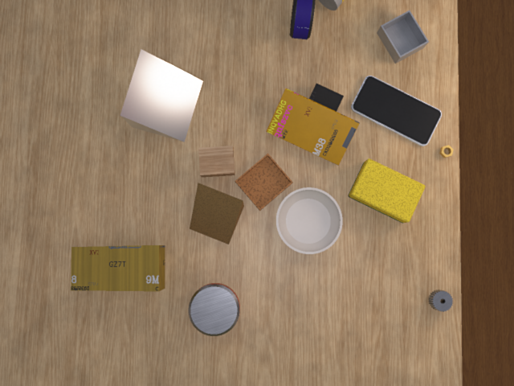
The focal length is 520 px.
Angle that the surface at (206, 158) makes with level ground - 0°
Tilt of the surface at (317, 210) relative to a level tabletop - 0°
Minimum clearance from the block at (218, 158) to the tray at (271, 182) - 9 mm
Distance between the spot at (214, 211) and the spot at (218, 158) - 101 mm
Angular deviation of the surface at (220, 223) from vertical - 31°
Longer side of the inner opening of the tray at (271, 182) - 70 mm
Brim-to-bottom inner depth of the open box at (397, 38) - 29 mm
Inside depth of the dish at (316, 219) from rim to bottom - 18 mm
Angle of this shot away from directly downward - 6°
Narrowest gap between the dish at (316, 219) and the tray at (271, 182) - 13 mm
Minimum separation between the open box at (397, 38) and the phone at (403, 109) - 42 mm
